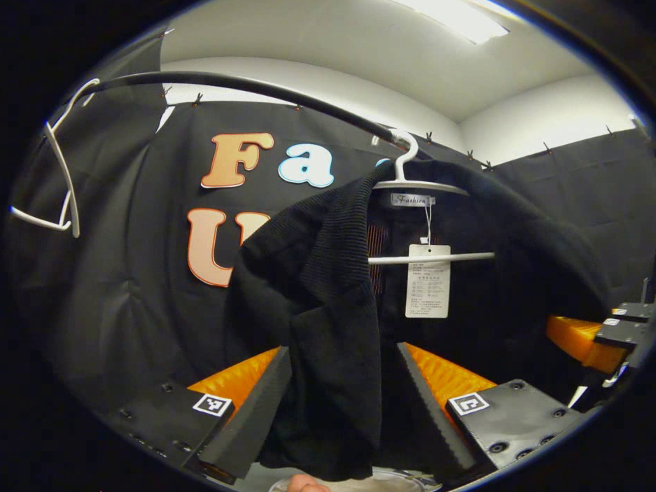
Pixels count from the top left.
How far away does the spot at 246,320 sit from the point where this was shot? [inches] about 8.7 in
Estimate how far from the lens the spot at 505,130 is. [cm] about 125.7 cm
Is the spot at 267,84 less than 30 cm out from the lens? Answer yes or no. yes
